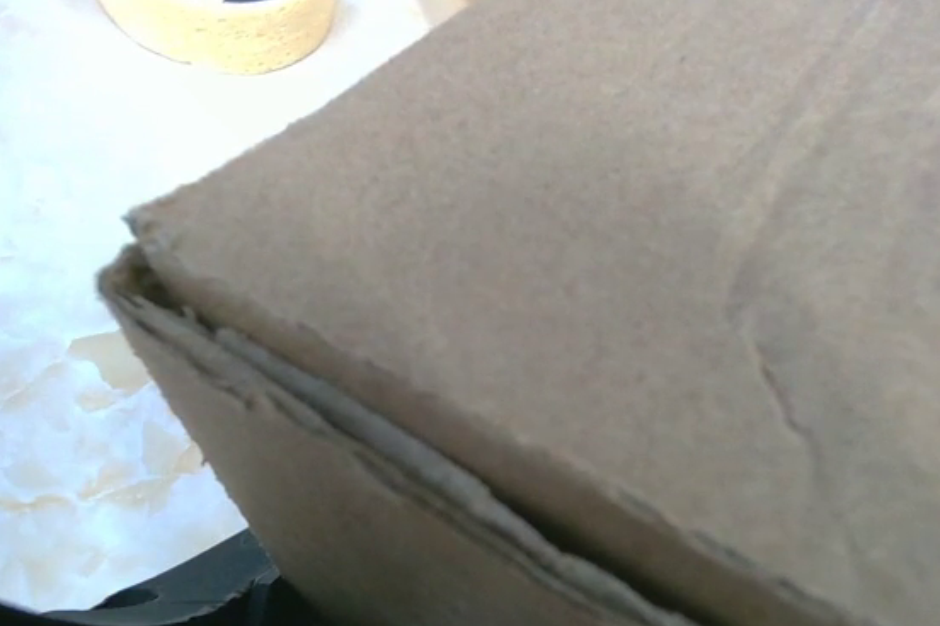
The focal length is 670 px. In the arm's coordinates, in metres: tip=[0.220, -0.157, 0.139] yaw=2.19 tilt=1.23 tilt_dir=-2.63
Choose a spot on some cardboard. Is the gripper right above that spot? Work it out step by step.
Cardboard: at (653, 252)
Spot straight below the gripper: (482, 474)
Gap right in the image ≈ -0.013 m (as if seen from straight overhead; perspective puts the point's pixel right of the landing spot)
Gap up in the image ≈ -0.002 m
Image right, in the arm's axes = (cos(yaw), sin(yaw)) = (cos(2.19), sin(2.19)) = (-0.580, 0.814)
Image up, in the arm's axes = (-sin(yaw), cos(yaw)) = (-0.814, -0.580)
Move = gap right × image right + gap up × image up = -0.013 × (-0.580, 0.814) + (-0.002) × (-0.814, -0.580) = (0.009, -0.009) m
New position = tip + move = (0.220, -0.157) + (0.009, -0.009) = (0.229, -0.166) m
Distance to move = √(0.009² + (-0.009)²) = 0.013 m
Lined up (within 0.02 m)? 0.013 < 0.02, so yes
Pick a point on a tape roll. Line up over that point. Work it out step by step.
Tape roll: at (234, 26)
Spot straight below the gripper: (482, 474)
Gap right in the image ≈ -0.083 m
Gap up in the image ≈ 0.203 m
Image right, in the arm's axes = (cos(yaw), sin(yaw)) = (cos(2.19), sin(2.19)) = (-0.580, 0.814)
Image up, in the arm's axes = (-sin(yaw), cos(yaw)) = (-0.814, -0.580)
Move = gap right × image right + gap up × image up = -0.083 × (-0.580, 0.814) + 0.203 × (-0.814, -0.580) = (-0.117, -0.185) m
New position = tip + move = (0.220, -0.157) + (-0.117, -0.185) = (0.103, -0.342) m
Distance to move = √((-0.117)² + (-0.185)²) = 0.219 m
Lined up before the move (within 0.02 m)? 0.219 ≥ 0.02, so no
